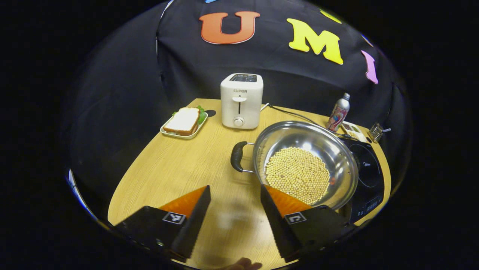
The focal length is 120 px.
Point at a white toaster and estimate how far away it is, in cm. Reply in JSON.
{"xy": [241, 85], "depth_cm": 28.7}
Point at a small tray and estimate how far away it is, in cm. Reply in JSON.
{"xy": [192, 136], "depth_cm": 32.8}
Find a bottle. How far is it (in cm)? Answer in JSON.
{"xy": [335, 120], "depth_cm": 36.1}
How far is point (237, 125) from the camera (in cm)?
35.4
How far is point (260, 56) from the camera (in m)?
0.459
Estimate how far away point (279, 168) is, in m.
0.272
